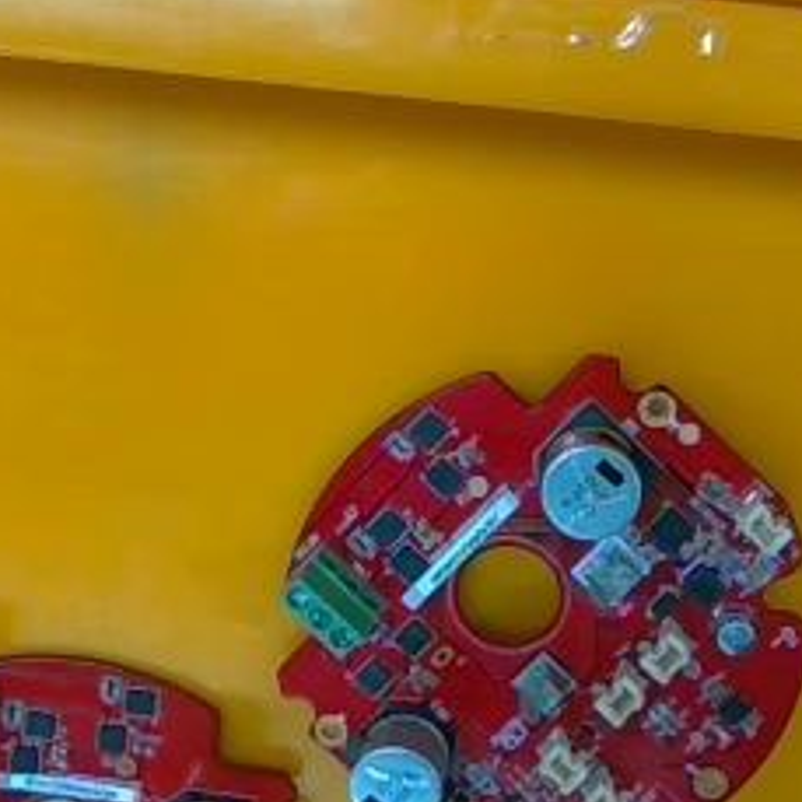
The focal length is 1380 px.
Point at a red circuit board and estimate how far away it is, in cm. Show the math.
Position in the image: (702, 541)
Edges: (370, 438), (726, 795)
Apparent size = sqrt((726 - 370)^2 + (795 - 438)^2) = 504 px
Physical size ≈ 9.1 cm
Distance from the camera = focal length * physical size / apparent size = 1380 * 9.1 / 504 = 24.9 cm
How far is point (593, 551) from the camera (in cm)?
24.0
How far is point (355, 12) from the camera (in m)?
0.16
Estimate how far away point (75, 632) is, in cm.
25.6
